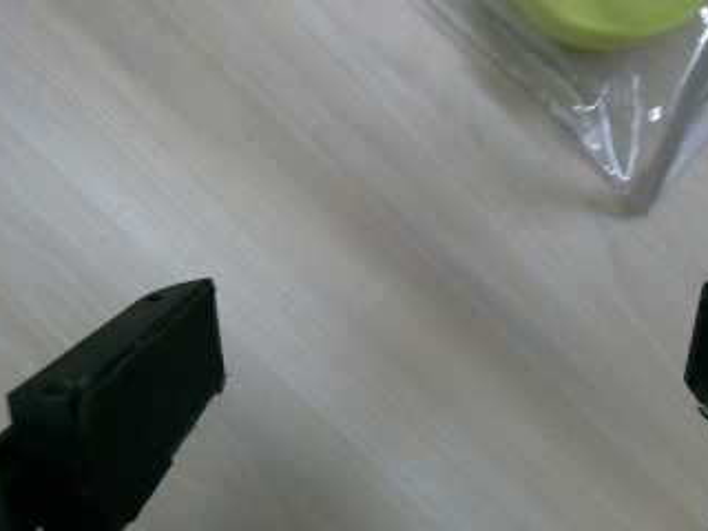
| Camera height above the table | 8.3in |
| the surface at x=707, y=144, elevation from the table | 0.0in |
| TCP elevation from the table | 3.9in |
